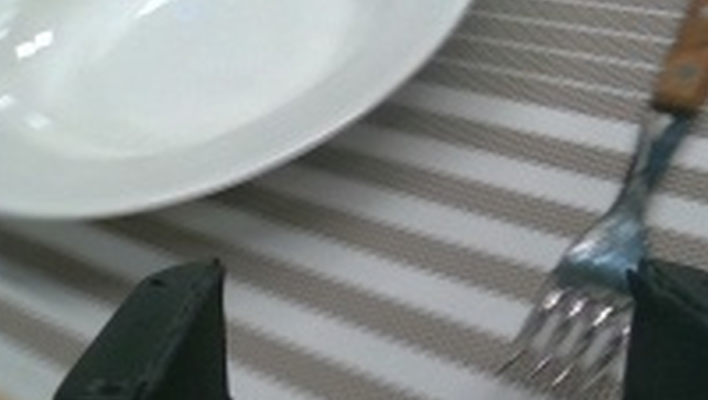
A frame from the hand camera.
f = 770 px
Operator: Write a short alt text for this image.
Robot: A robot gripper's view of a white dish and a wooden-handled fork on a striped table covering.
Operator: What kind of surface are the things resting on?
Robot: They are resting on a woven-looking cloth or mat with grey-brown and white stripes.
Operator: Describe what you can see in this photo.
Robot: A shiny white dish is partly in view at the upper left, and a metal fork with a wooden handle lies at the right with its tines pointing down. Both are on a striped cloth or mat. Two dark gripper fingers show at the bottom of the view, and one of them covers part of the fork.
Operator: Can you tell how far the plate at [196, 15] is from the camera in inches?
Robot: 12
